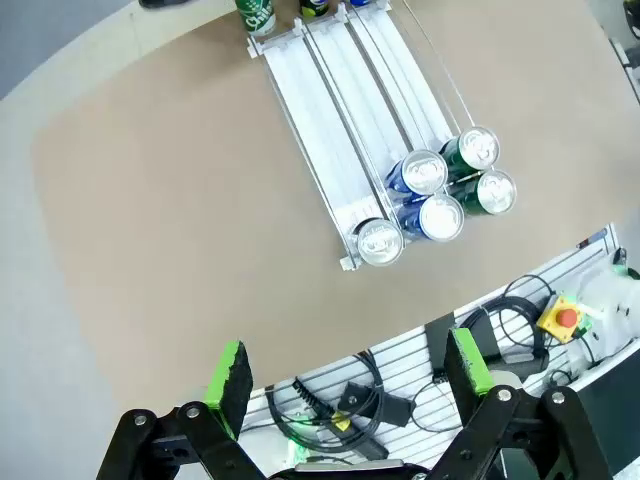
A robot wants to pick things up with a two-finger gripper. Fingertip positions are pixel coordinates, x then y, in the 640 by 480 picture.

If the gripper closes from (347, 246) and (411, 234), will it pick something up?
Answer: No

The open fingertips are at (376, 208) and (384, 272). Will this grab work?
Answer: Yes

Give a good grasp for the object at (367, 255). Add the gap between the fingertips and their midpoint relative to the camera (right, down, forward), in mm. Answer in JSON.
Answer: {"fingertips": [[368, 270], [385, 212]], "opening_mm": 72, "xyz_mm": [68, -4, 428]}

